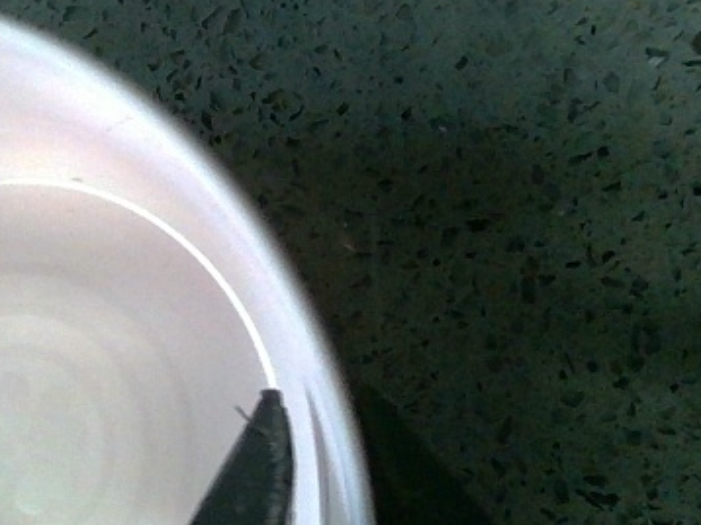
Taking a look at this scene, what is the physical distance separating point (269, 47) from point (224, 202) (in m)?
0.052

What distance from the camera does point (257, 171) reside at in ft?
0.405

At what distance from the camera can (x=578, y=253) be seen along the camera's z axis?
0.393 feet

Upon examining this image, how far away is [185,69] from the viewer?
12.5 cm

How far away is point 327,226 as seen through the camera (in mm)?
123

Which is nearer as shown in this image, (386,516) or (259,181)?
(386,516)

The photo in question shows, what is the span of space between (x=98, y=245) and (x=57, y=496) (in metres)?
0.041

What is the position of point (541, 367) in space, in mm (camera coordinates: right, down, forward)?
(28, 15, 120)

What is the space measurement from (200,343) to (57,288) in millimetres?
25

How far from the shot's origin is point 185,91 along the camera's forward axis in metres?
0.125

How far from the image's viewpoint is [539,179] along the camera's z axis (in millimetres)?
121

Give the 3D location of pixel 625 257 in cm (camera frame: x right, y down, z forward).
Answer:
(4.0, -0.1, 11.9)

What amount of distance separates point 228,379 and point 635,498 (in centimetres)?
6.2

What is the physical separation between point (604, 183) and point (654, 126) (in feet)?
0.036

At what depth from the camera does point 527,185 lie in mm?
121

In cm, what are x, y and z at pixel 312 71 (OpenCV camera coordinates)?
(-0.6, -3.1, 12.4)

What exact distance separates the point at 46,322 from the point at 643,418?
3.60 inches

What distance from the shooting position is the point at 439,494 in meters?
0.079

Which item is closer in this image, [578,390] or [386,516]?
[386,516]

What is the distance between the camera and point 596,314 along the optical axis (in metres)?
0.120
